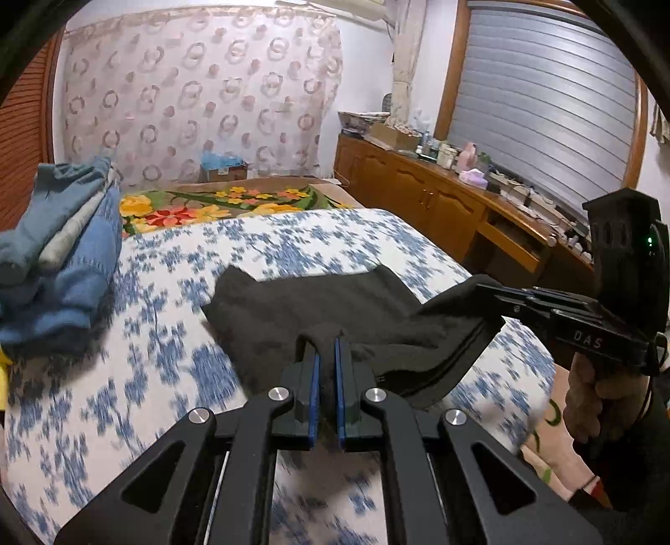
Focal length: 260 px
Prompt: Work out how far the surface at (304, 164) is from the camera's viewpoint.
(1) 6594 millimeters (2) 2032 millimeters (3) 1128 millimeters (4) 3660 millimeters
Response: 2

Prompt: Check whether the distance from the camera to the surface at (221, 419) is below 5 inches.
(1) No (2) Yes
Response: 2

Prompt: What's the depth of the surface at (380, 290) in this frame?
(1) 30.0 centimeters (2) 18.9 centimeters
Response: 1

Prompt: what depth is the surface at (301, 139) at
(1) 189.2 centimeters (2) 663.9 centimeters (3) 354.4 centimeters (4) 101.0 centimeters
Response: 1

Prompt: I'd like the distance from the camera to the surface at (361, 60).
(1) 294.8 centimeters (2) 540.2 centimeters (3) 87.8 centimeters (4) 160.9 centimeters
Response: 4

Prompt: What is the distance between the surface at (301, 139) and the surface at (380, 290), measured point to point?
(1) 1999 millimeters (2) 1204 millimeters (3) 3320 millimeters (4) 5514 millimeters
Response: 1

